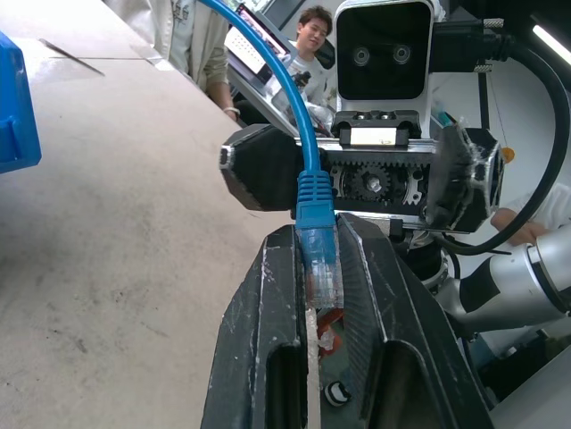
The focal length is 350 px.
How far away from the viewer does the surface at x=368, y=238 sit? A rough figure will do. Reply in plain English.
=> It's 3 inches away.
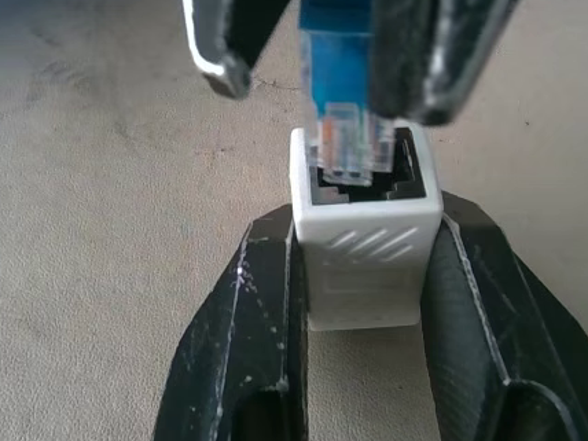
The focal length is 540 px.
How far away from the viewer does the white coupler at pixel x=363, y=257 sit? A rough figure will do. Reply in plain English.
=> It's 3 inches away.
